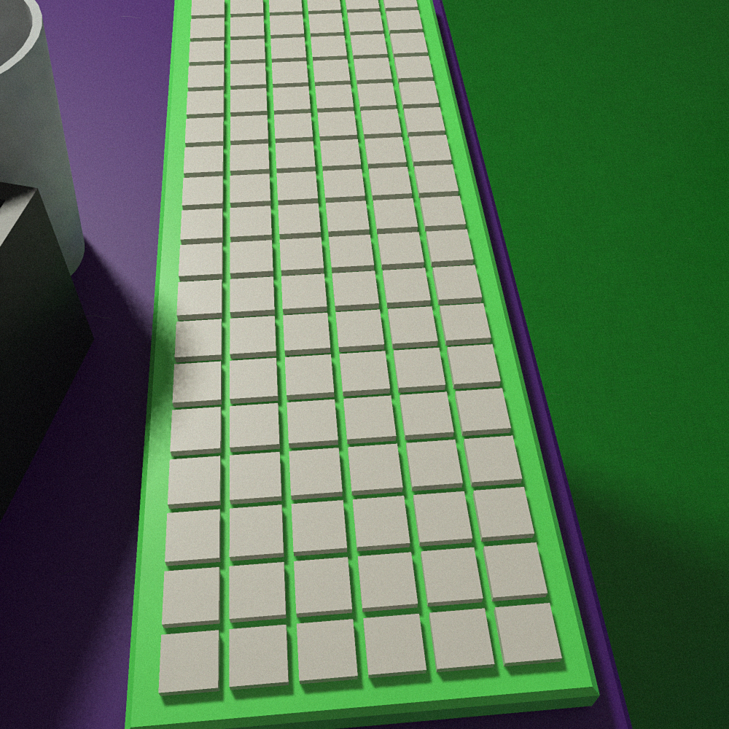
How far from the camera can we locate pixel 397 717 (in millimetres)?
246

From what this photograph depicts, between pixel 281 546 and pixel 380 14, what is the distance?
28.3 centimetres

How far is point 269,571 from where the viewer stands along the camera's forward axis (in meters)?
0.261

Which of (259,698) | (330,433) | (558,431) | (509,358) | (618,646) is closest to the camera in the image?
(259,698)

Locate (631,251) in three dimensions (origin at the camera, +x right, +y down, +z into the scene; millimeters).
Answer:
(452, -191, 1502)

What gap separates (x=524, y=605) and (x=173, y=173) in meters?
0.225

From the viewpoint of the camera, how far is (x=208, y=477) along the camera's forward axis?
27.9 centimetres

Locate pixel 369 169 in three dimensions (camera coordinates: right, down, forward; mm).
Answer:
(2, -81, 367)

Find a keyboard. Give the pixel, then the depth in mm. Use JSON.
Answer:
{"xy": [335, 397], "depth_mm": 302}

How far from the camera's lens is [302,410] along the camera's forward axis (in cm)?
29.5

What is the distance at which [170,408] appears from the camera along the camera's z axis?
0.298m

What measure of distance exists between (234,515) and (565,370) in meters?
1.134

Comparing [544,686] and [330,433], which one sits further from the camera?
[330,433]

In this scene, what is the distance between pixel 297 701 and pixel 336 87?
26.8cm

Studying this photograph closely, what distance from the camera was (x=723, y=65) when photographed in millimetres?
1820

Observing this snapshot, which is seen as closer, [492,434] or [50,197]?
[492,434]

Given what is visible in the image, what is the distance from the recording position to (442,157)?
1.220 feet

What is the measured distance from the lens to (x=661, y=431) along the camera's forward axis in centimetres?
128.8
